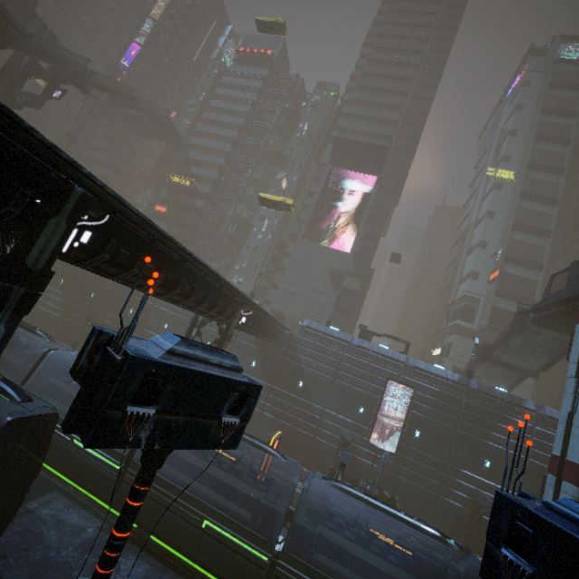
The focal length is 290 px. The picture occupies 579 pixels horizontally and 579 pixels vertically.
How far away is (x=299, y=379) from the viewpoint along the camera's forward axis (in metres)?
31.3

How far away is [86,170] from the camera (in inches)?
256

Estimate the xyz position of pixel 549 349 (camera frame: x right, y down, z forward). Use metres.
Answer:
(25.05, 5.76, 28.10)

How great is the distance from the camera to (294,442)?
29.7 m

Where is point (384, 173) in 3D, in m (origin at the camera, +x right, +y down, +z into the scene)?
(16.84, -20.55, 51.64)

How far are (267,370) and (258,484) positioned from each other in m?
17.3

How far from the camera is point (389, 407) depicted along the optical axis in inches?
1138

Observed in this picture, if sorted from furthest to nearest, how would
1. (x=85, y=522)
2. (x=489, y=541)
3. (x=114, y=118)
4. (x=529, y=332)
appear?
1. (x=114, y=118)
2. (x=529, y=332)
3. (x=85, y=522)
4. (x=489, y=541)

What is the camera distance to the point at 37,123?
72.2m

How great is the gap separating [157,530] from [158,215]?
4922 cm

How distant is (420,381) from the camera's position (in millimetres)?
29408

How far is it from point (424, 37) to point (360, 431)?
64032 mm

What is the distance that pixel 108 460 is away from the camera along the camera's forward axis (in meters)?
14.9

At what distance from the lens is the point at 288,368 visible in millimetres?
31855

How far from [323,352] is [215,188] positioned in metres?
38.3

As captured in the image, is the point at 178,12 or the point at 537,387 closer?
the point at 537,387

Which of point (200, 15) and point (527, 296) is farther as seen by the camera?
point (200, 15)

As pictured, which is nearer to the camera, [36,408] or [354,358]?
[36,408]

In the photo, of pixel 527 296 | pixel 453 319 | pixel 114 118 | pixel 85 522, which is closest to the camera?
pixel 85 522

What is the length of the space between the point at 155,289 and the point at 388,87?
181 feet

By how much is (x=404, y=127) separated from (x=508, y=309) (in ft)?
120

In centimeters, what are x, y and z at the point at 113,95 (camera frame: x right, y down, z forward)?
(-2731, -3009, 4513)

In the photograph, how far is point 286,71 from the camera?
2500 inches
